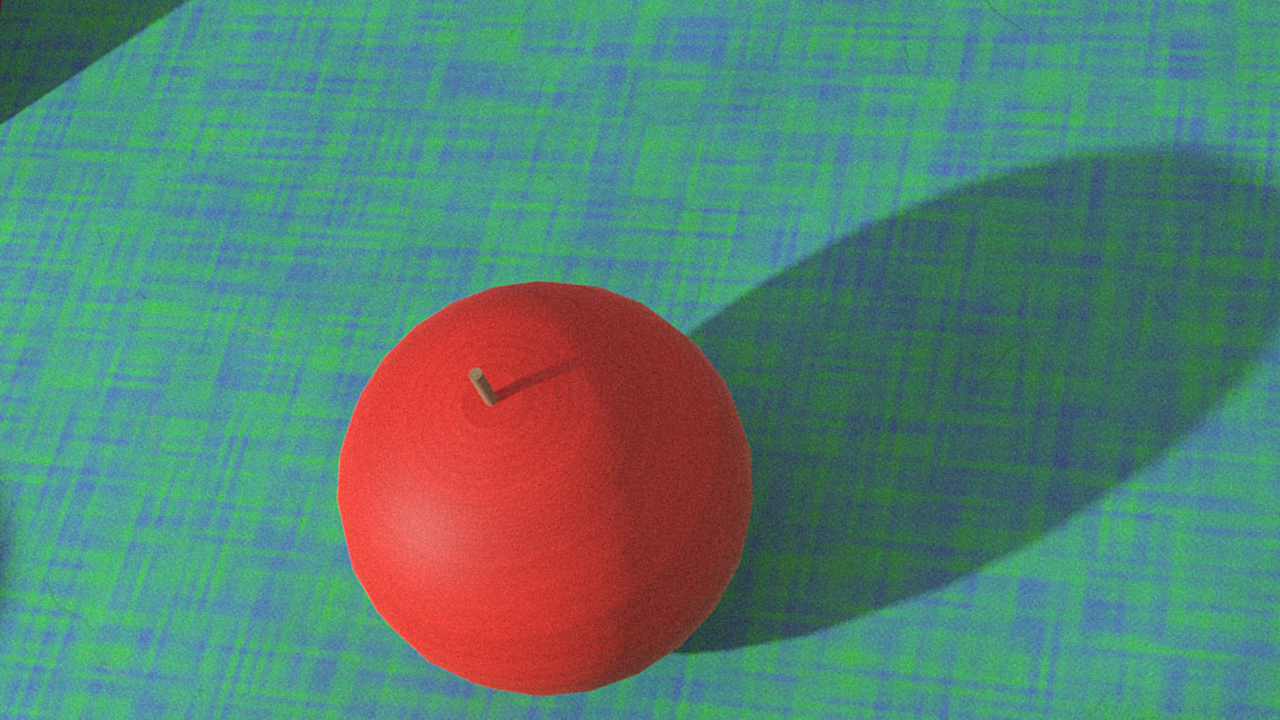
please estimate depth for the point at column 604, row 515
(Unit: centimeters) Return JSON.
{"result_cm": 41.1}
Which of the point at column 495, row 222 and the point at column 655, row 388 is at the greater distance from the camera? Return JSON.
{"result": "point at column 495, row 222"}
Quick one: depth of the point at column 112, row 110? (Unit: centimeters) Return JSON.
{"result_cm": 57.3}
The point at column 44, row 255 and the point at column 784, row 594: which of them is farther from the lens? Return JSON.
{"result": "point at column 44, row 255"}
What's the camera's distance to the point at column 327, row 453? (Unit: centimeters) Return JSON.
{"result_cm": 51.0}
Please compute the straight-line distance between the point at column 655, row 388 and the point at column 327, row 453. (Unit: centimeters) Return JSON.
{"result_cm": 11.5}
